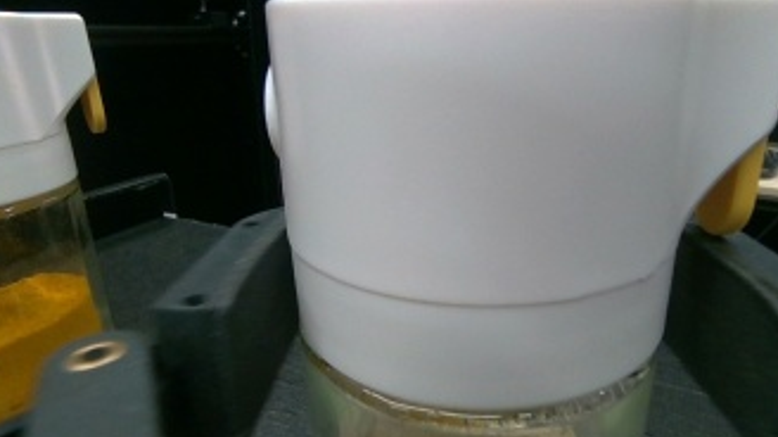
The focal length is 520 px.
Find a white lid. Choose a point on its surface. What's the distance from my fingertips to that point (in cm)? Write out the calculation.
Where the fingertips would meet: pixel (471, 244), depth ≈ 11.2 cm
White lid: pixel (10, 60), depth ≈ 12.5 cm
Ahead = object depth − fingertip depth = 12.5 − 11.2 = 1.3 cm
Right of the fingertips ≈ -11.2 cm
Down from the fingertips ≈ -4.4 cm
Distance = √(ahead² + right² + down²) = √(1.3² + (-11.2)² + (-4.4)²) = 12.1 cm
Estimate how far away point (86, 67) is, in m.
0.143
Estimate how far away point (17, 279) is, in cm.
13.6
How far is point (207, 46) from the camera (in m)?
1.150
